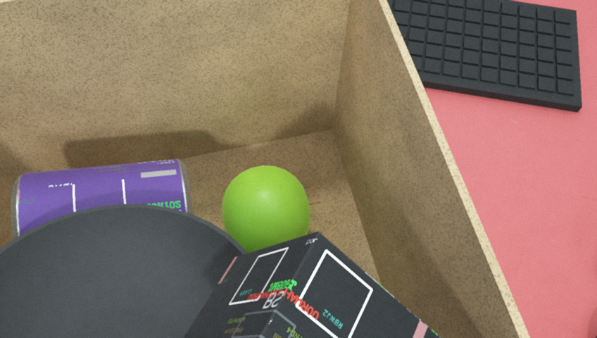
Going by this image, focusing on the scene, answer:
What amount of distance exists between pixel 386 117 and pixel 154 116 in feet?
0.657

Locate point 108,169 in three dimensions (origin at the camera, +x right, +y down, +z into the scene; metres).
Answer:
(-0.127, 0.000, 0.388)

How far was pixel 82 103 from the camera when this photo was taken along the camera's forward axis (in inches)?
17.37

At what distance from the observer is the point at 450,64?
58.8 centimetres

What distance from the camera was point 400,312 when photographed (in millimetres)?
230

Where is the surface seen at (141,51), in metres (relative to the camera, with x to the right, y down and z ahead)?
(-0.110, -0.083, 0.407)

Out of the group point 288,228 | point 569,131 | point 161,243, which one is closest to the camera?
point 161,243

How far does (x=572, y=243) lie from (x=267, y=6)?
34.0 centimetres

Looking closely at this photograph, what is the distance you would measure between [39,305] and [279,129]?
0.274m

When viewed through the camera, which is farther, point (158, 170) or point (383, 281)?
point (383, 281)

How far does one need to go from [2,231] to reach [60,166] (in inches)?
2.92

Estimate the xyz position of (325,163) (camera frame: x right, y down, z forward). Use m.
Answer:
(0.025, -0.006, 0.546)

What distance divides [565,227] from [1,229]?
0.481m

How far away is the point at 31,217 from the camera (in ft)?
1.166

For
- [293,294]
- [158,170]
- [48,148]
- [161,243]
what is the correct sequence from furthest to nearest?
[48,148], [158,170], [161,243], [293,294]

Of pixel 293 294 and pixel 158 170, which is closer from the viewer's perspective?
pixel 293 294

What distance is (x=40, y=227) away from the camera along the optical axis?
32.9 cm

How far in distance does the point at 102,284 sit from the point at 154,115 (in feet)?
0.565

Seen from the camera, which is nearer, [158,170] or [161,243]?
[161,243]

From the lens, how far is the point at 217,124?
509 millimetres

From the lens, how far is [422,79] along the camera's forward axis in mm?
583

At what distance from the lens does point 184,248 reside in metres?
0.350

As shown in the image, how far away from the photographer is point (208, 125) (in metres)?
0.507
